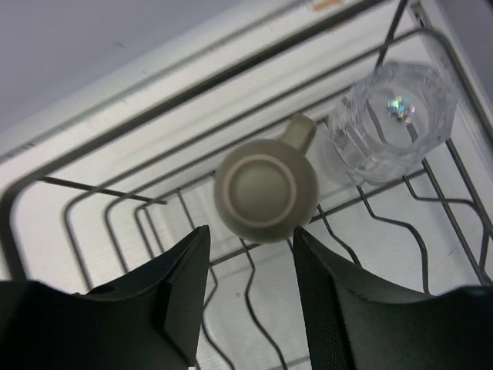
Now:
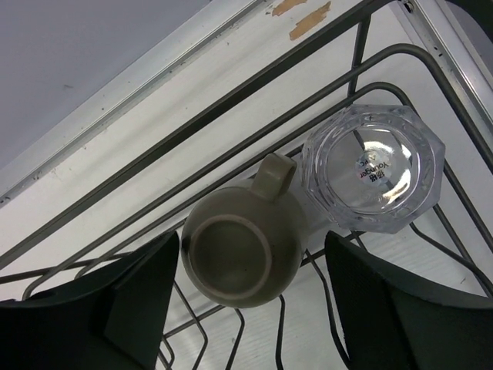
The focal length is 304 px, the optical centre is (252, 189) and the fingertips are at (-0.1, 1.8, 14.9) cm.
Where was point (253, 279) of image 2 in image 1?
[279, 209]
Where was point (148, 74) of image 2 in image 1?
[190, 49]
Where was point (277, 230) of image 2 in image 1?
[302, 172]
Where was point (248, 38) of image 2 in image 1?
[289, 26]
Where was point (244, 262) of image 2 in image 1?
[272, 195]
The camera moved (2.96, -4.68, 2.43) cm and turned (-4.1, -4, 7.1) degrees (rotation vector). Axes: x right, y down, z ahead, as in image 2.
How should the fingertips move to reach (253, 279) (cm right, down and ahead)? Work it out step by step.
In image 1: (279, 209)
Lens distortion: small
With the camera's turn undone = (279, 209) rotated by (4.1, 4, -7.1) degrees = (301, 183)
Disparity in y = 183 - 279 = -96 px
Pixels from centre = 183 - 189 = -6 px
Depth = (focal length * move down - pixels from centre * move ahead) / disparity = (304 * (-4.68) - (-6) * 2.43) / (-96) = (-1422.72 - (-14.58)) / (-96) = -1408.14 / (-96) = 14.7 cm
Right of the camera = (x - centre x) * depth / focal length = (253 - 252) * 14.7 / 304 = 0.0 cm
Down from the camera = (y - centre y) * depth / focal length = (279 - 189) * 14.7 / 304 = 4.4 cm
From the fingertips = (right, down, depth) - fingertips = (0.0, 4.4, 14.7) - (-0.1, 1.8, 14.9) = (0.1, 2.6, -0.2) cm
Would closing now pinch that exact spot? maybe
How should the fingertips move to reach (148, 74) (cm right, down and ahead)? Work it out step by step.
In image 1: (190, 49)
Lens distortion: small
With the camera's turn undone = (190, 49) rotated by (4.1, 4, -7.1) degrees = (192, 32)
Disparity in x = 192 - 148 = 44 px
Pixels from centre = 192 - 252 = -60 px
Depth = (focal length * move right - pixels from centre * move ahead) / disparity = (304 * 2.96 - (-60) * 2.43) / 44 = (899.84 - (-145.8)) / 44 = 1045.64 / 44 = 23.8 cm
Right of the camera ~ -8.3 cm
Down from the camera ~ -9.2 cm
From the fingertips = (right, down, depth) - fingertips = (-8.3, -9.2, 23.8) - (-0.1, 1.8, 14.9) = (-8.2, -11.0, 8.9) cm
Would closing now pinch that exact spot? no
